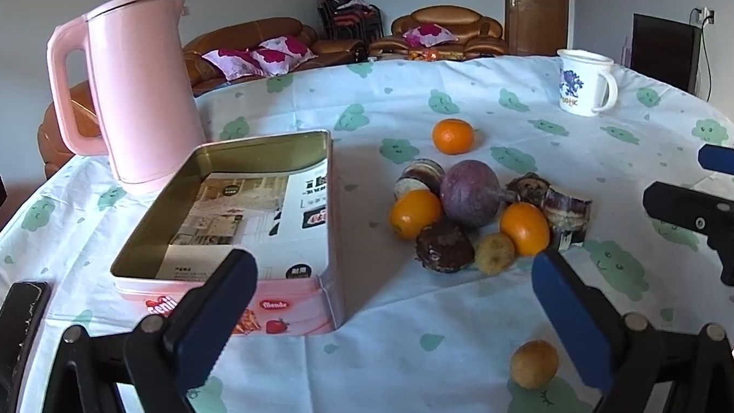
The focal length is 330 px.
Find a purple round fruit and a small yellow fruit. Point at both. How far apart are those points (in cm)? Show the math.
Purple round fruit: at (470, 184), depth ≈ 23.3 cm
Small yellow fruit: at (536, 360), depth ≈ 12.6 cm
Offset across the image ≈ 7.9 cm
Depth offset = 23.3 − 12.6 = 10.7 cm
Distance = √(offset across the image² + depth offset²) = √(7.9² + 10.7²) = 13.3 cm
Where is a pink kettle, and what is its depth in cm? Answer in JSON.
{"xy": [147, 115], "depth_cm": 29.9}
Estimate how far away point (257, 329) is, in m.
0.163
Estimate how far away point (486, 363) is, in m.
0.148
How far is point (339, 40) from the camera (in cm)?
366.3
